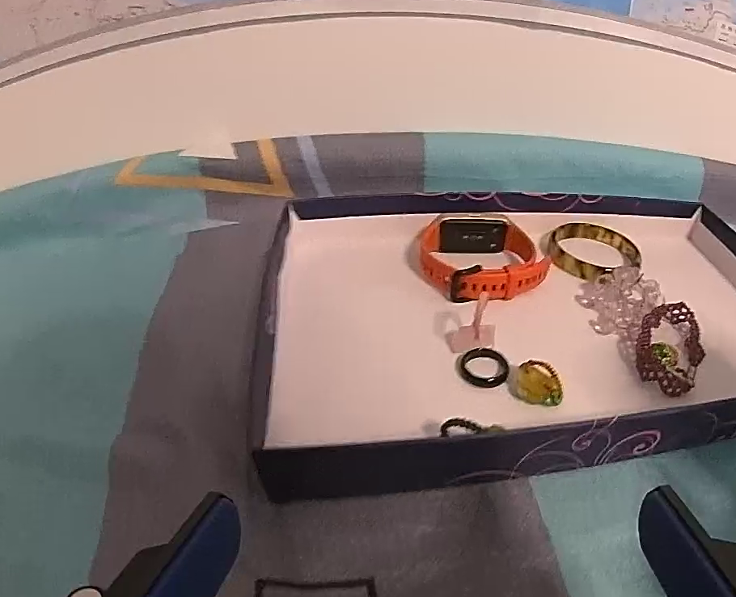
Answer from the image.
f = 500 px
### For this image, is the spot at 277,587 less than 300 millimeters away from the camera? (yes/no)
Yes

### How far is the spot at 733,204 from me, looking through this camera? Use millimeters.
373 millimeters

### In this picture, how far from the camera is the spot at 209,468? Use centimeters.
17.7 centimeters

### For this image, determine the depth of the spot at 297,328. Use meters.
0.242 meters

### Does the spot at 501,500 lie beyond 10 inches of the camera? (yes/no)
No

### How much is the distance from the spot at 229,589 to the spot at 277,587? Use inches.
0.7 inches

